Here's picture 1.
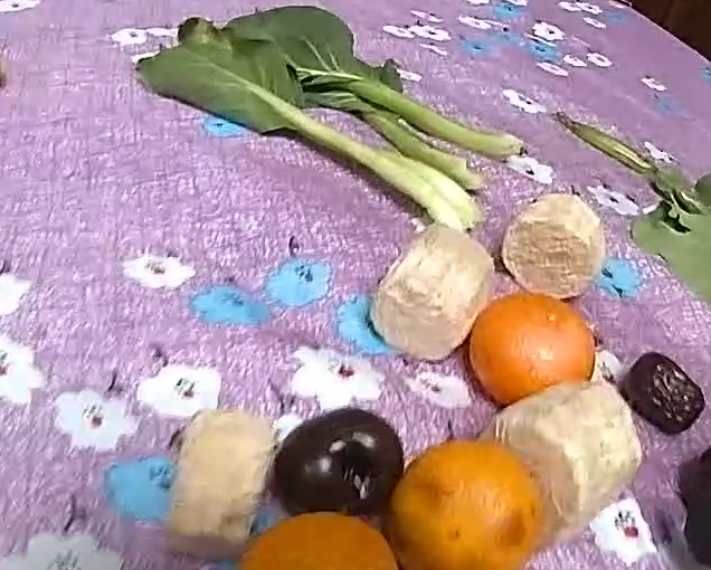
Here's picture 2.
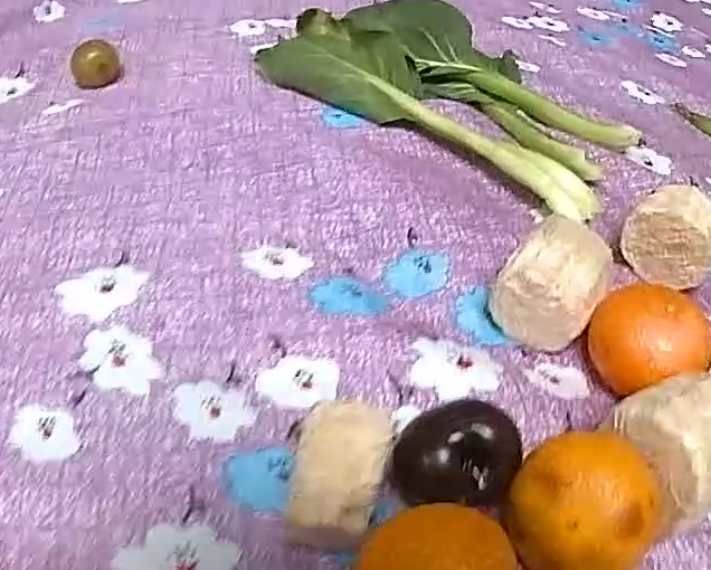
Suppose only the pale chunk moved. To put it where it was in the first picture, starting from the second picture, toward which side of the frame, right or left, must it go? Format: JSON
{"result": "left"}
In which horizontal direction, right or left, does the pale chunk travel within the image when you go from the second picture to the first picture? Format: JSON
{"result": "left"}
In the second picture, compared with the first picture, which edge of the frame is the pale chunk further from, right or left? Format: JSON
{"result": "left"}
